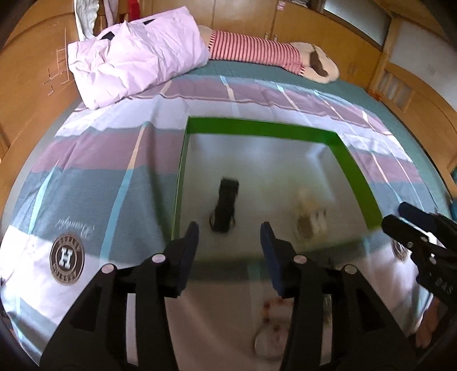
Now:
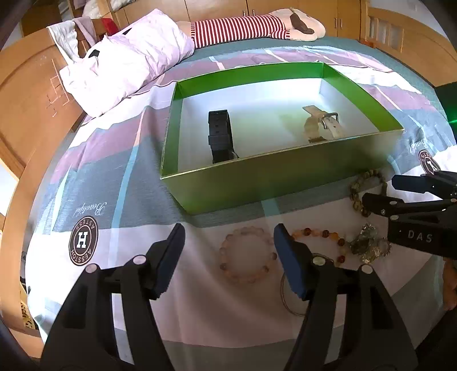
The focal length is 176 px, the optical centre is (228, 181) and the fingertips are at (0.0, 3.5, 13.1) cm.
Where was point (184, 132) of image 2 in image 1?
[186, 176]
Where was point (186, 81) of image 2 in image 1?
[199, 120]
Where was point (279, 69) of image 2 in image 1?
[290, 130]
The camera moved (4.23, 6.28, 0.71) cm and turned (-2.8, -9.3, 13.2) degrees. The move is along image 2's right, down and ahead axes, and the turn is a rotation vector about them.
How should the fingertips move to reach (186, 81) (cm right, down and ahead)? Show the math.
Match in image 1: (199, 120)
Lens distortion: too large to triangulate
Depth by eye ≈ 24.4 cm
Right of the camera ≈ -6.7 cm
Down from the camera ≈ -16.0 cm
Offset = (right, down, depth) - fingertips = (-6.7, -16.0, 24.4) - (0.0, 3.5, 13.1) = (-6.7, -19.5, 11.3) cm
Is that point where the fingertips would close? no
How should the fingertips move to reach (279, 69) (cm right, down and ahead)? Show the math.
Match in image 1: (290, 130)
Lens distortion: too large to triangulate
Depth by eye ≈ 24.7 cm
Right of the camera ≈ 8.8 cm
Down from the camera ≈ -19.1 cm
Offset = (right, down, depth) - fingertips = (8.8, -19.1, 24.7) - (0.0, 3.5, 13.1) = (8.8, -22.6, 11.6) cm
Is that point where the fingertips would close? no
